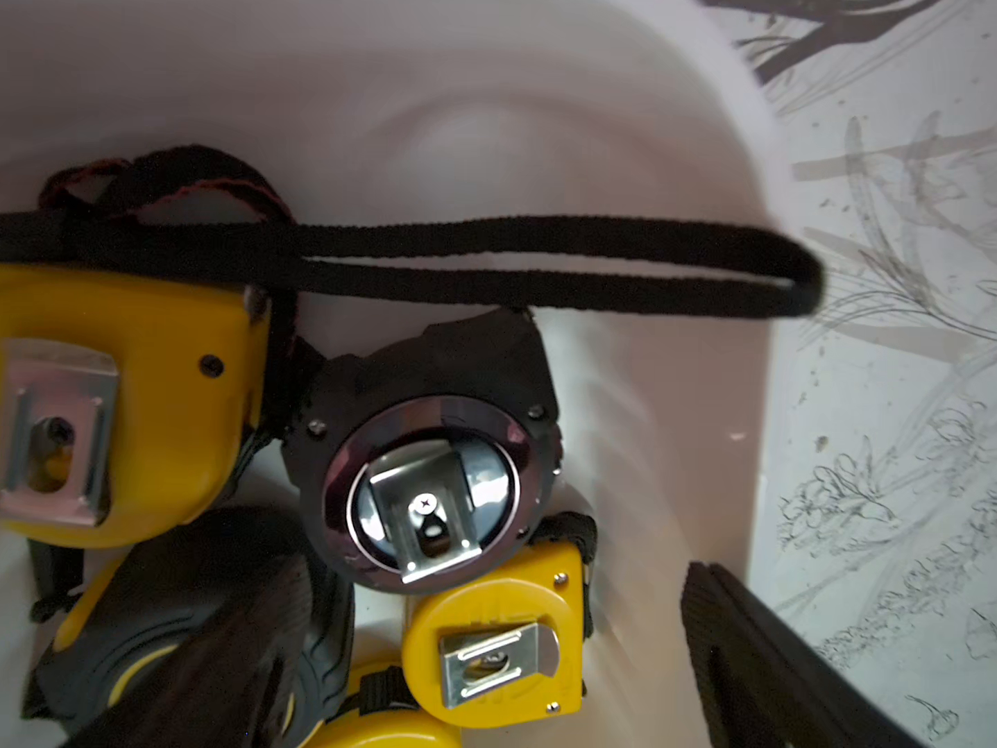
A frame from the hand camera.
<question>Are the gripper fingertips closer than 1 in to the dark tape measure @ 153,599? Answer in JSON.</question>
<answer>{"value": false}</answer>
